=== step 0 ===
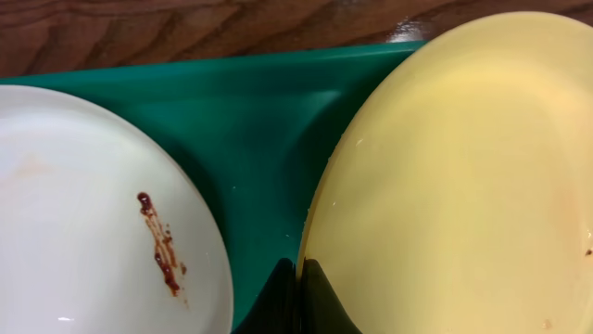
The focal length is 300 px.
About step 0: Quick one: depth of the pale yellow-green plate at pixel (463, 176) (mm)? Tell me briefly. Close to 117 mm.
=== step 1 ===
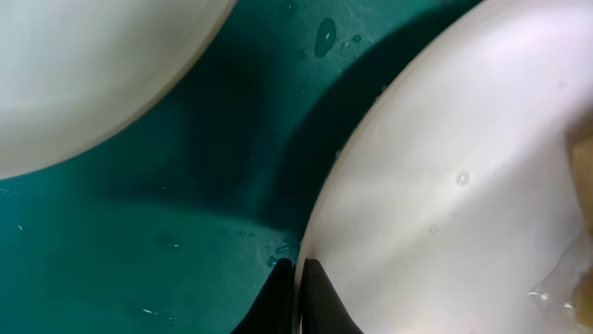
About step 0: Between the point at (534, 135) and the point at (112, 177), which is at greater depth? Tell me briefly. The point at (112, 177) is further.
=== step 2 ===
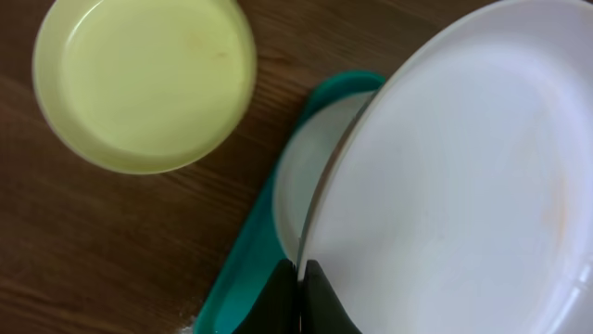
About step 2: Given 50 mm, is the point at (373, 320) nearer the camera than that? no
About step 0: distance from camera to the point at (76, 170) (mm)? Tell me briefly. Estimated at 152 mm.
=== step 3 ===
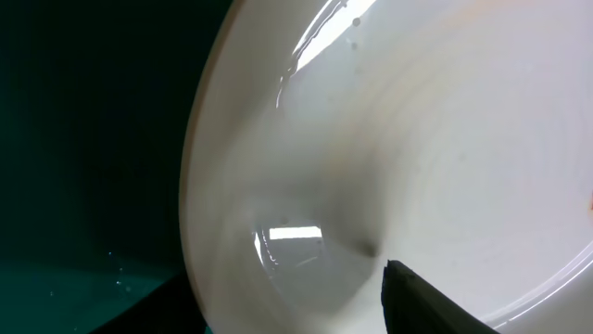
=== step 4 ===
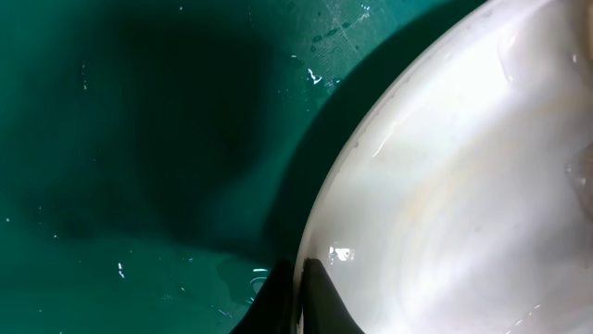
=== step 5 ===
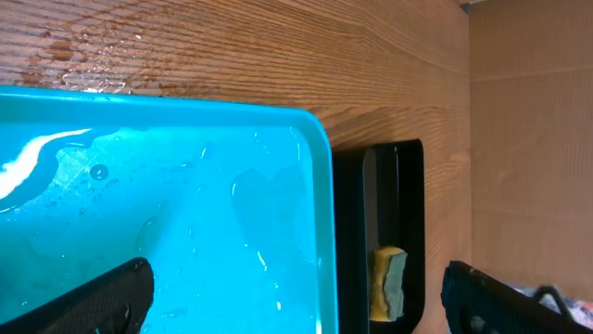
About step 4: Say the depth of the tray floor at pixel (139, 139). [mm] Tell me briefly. The camera is 83 mm from the tray floor at pixel (139, 139).
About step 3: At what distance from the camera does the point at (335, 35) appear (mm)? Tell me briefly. Its depth is about 77 mm.
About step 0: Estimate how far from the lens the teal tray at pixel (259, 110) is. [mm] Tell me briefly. Roughly 148 mm.
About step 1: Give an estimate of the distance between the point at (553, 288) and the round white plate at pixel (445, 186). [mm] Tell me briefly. That's roughly 78 mm.
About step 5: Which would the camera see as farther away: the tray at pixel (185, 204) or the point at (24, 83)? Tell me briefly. The tray at pixel (185, 204) is farther.
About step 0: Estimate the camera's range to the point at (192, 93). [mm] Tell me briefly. Approximately 144 mm.
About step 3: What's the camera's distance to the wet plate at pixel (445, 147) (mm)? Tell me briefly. 100 mm or so.
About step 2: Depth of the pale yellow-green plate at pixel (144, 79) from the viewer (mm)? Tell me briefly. The camera is 274 mm from the pale yellow-green plate at pixel (144, 79).
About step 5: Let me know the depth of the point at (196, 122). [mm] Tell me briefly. The point at (196, 122) sits about 203 mm away.
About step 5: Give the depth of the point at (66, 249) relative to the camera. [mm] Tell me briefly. Looks like 151 mm.
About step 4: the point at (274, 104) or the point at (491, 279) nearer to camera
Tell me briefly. Looks like the point at (274, 104).
